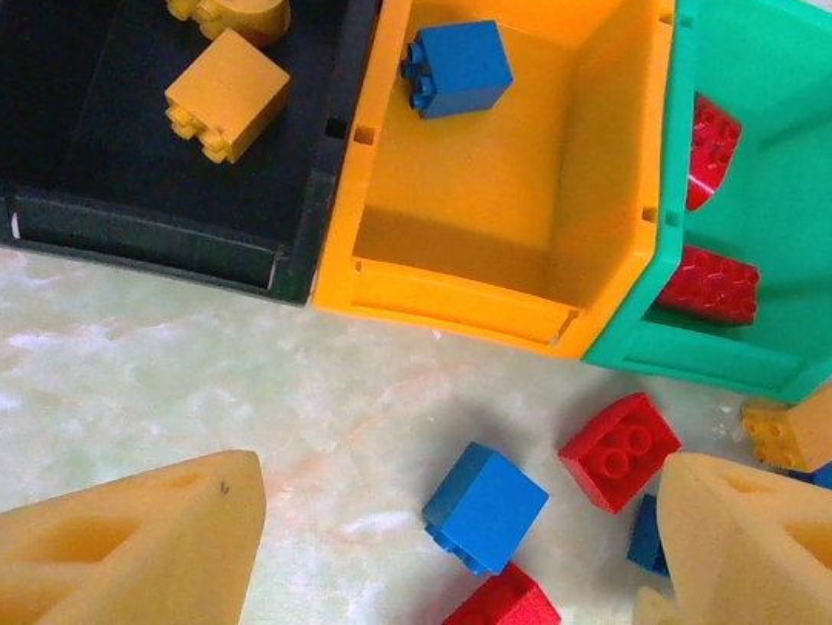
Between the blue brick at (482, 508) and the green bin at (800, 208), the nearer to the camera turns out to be the blue brick.
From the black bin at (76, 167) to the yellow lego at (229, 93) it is 0.074 metres.
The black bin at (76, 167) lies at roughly 0.250 metres from the camera.
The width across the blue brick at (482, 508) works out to 0.040 metres.
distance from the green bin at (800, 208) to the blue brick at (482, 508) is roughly 0.222 metres
